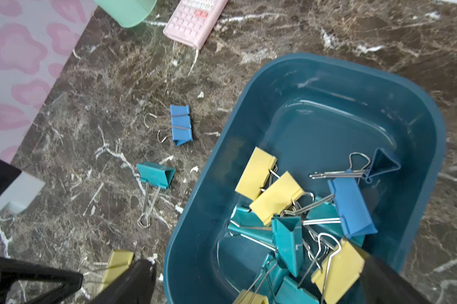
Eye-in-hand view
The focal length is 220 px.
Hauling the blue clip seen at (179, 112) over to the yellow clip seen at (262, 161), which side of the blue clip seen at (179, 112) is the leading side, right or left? right
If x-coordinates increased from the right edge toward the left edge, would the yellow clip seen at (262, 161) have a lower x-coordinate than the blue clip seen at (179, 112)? yes
